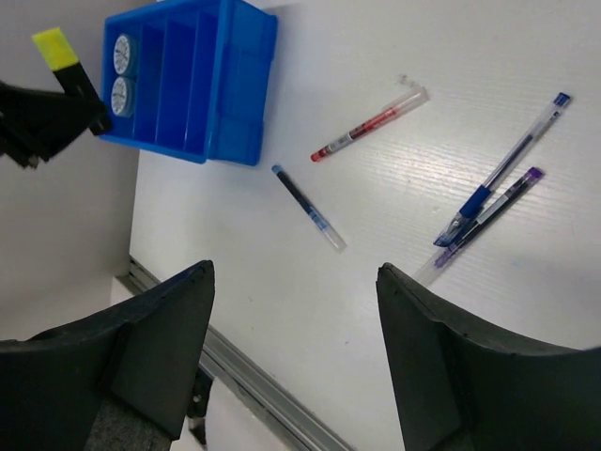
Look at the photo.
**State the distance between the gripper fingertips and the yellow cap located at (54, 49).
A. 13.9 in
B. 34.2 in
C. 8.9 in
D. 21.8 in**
A.

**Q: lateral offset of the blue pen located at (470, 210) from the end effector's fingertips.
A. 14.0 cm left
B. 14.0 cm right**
B.

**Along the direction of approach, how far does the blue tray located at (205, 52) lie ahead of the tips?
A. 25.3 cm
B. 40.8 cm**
B.

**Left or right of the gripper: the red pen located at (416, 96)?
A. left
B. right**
B.

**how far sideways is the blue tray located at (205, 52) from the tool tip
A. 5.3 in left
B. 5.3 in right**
A.

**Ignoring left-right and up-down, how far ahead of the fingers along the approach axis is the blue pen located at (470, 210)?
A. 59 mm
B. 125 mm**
B.

